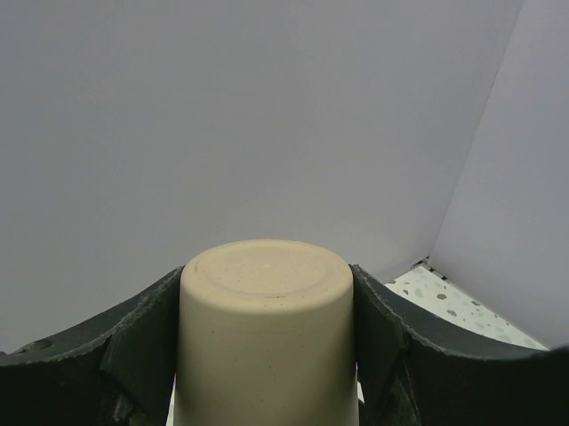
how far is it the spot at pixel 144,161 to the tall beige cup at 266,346 24.9 centimetres
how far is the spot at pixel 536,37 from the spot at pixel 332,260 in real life 59.0 centimetres
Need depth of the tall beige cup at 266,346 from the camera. 9.1 centimetres
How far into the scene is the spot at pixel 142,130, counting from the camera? 28.2 centimetres
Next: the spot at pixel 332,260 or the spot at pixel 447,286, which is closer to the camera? The spot at pixel 332,260
